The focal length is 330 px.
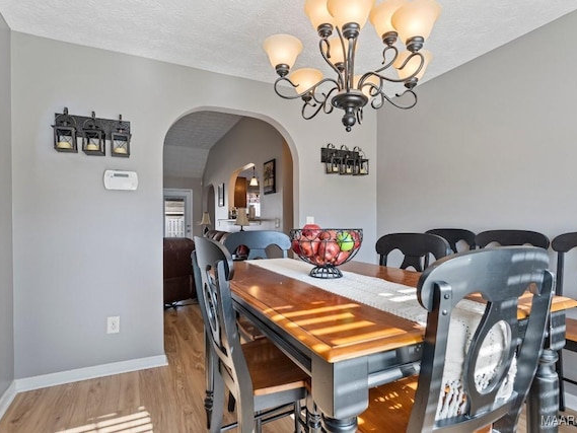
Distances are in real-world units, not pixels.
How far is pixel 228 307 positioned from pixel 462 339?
26.6 inches

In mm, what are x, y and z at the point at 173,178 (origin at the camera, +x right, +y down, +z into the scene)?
(-2941, -963, 8324)

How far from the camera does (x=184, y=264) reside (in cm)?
383

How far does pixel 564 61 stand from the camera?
205cm

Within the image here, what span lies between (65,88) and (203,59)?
3.26 ft

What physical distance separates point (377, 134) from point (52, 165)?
9.64 ft

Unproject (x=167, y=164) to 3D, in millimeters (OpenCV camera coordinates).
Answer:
(-2875, -1232, 7723)

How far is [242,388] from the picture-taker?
1.09 m

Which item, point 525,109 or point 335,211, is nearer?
point 525,109

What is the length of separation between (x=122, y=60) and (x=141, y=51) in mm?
160

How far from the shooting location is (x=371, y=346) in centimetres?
79

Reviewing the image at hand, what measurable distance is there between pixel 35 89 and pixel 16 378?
1925mm

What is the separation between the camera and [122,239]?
7.90ft

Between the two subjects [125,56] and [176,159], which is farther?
[176,159]

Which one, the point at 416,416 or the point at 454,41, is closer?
the point at 416,416

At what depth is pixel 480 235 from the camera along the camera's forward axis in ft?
7.97

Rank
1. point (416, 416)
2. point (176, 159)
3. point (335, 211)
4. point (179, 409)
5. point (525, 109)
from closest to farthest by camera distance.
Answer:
point (416, 416), point (179, 409), point (525, 109), point (335, 211), point (176, 159)

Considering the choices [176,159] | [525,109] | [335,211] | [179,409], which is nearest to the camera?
[179,409]

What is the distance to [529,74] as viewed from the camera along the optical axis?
87.8 inches

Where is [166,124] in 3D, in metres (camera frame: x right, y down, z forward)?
(-0.96, -0.73, 2.55)

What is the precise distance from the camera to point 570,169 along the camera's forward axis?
2.03 meters

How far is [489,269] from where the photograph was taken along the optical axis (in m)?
0.76

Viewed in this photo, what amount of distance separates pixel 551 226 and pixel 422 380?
6.30 feet
